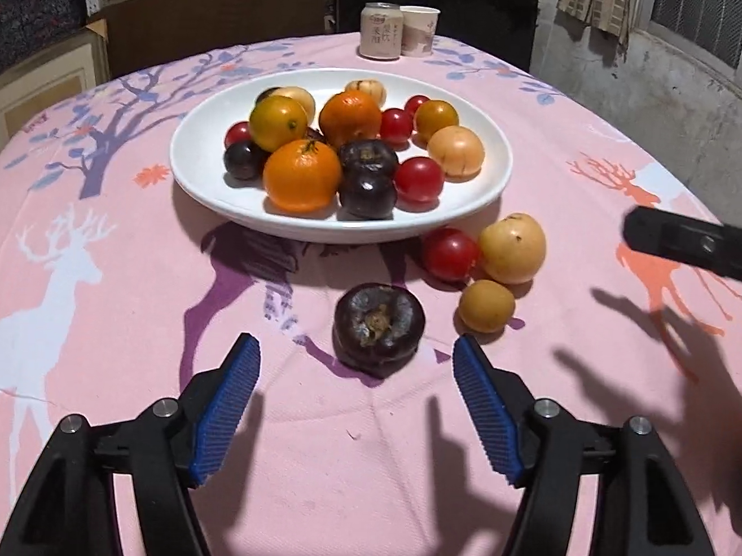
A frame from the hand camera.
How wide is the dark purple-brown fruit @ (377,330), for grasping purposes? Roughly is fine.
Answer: About 4 cm.
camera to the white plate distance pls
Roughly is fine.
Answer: About 23 cm.
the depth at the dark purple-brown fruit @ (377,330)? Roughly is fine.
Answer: About 14 cm.
